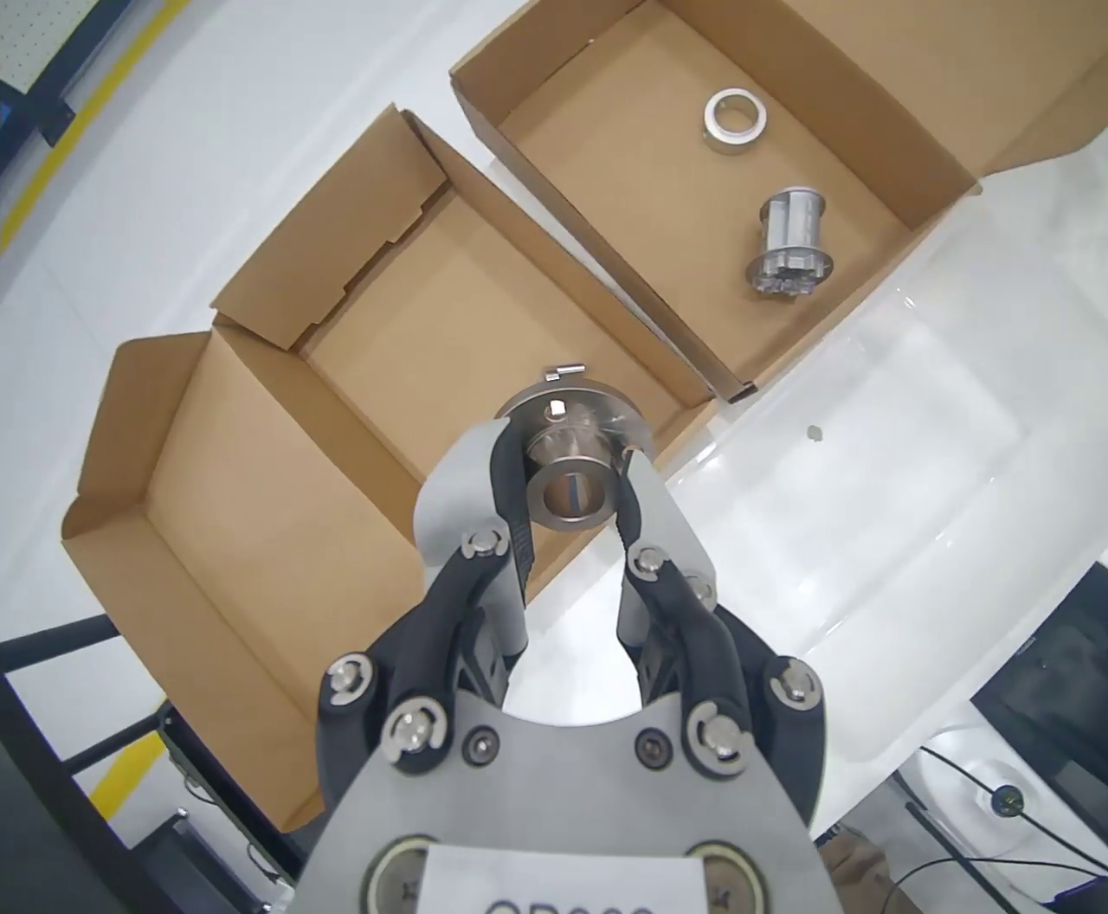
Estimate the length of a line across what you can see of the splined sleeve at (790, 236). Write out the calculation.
Physical size ≈ 7.5 cm
Edge pixels: (790, 187), (790, 297)
Size in pixels = 297 - 187 = 110 px
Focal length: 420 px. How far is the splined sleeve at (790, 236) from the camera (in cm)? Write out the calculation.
Distance = focal length · physical size / size in pixels = 420 · 7.5 / 110 = 28.6 cm
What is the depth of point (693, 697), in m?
0.065
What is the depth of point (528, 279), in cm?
34.0
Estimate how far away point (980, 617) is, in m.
0.301
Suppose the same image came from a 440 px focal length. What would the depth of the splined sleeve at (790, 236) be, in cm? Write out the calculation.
Distance = focal length · physical size / size in pixels = 440 · 7.5 / 110 = 30.0 cm
